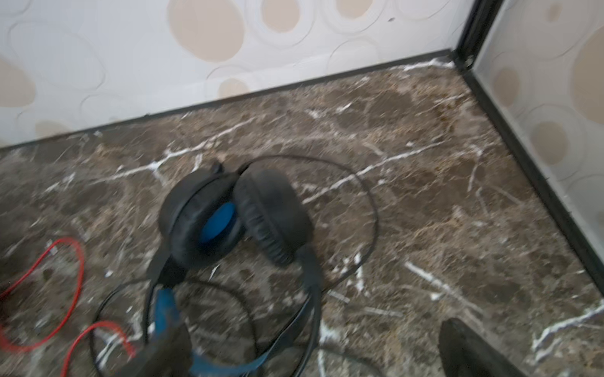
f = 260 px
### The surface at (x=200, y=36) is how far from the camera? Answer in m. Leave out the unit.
0.396

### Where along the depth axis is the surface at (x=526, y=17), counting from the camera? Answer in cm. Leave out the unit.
34.1

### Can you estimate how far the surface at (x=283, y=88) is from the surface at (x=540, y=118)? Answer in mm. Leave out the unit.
388

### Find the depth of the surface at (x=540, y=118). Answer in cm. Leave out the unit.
34.5

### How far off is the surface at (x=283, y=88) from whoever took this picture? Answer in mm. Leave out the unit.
444

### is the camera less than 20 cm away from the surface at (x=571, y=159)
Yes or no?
no

